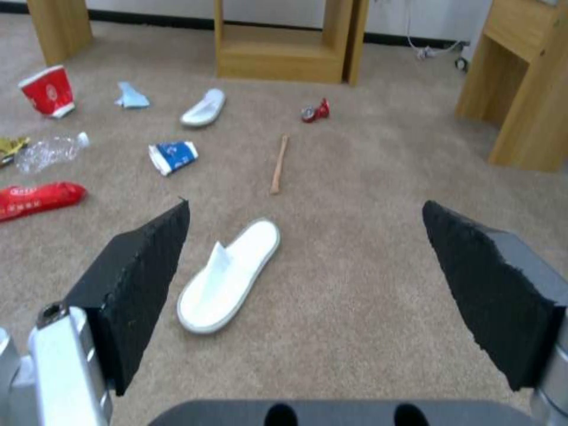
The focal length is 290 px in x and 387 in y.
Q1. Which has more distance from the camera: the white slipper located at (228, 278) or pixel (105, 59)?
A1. pixel (105, 59)

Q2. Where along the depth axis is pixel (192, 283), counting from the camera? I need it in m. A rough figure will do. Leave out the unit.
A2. 0.54

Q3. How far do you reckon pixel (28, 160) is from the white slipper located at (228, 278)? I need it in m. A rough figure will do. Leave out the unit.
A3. 0.61

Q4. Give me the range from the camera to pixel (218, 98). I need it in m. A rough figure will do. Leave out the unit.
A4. 1.07

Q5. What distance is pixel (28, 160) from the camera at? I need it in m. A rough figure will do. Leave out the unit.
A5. 0.72

